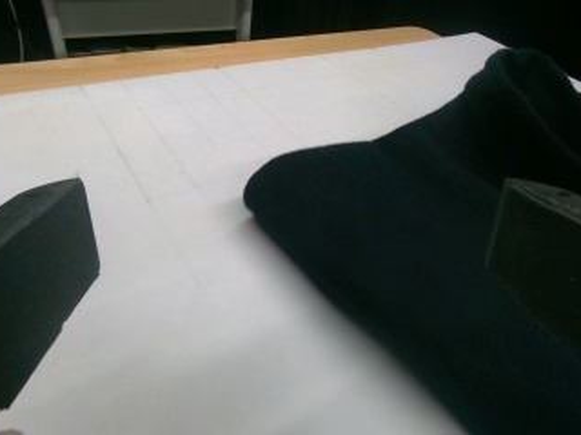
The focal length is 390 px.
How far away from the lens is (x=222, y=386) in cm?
15.3

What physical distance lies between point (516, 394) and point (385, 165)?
0.470 feet

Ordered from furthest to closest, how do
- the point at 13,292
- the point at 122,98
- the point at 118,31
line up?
the point at 118,31
the point at 122,98
the point at 13,292

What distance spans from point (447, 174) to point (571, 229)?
0.19 metres

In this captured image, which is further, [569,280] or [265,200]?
[265,200]

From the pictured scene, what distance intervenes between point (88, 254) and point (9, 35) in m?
1.59

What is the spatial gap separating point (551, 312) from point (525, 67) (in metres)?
0.25

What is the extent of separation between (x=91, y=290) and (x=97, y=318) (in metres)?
0.01

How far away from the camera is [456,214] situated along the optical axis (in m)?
0.23

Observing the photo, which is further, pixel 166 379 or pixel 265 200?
pixel 265 200

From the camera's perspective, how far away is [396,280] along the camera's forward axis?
0.18 meters

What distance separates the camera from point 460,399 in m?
0.15

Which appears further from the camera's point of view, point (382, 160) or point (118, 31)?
point (118, 31)

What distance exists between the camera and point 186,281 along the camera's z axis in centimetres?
18.6

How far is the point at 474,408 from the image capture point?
0.15 metres

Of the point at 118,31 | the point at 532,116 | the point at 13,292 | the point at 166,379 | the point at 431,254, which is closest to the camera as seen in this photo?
the point at 13,292

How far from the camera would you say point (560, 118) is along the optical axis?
25.6 cm

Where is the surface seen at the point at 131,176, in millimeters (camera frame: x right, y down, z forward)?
(-97, -25, 234)

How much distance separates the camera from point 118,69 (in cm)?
37.0

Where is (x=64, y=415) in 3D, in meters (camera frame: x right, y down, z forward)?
(-0.080, 0.071, 0.135)

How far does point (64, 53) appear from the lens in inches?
52.81

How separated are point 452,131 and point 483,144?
0.02 metres

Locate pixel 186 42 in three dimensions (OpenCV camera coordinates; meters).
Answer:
(-0.501, -0.838, 1.848)
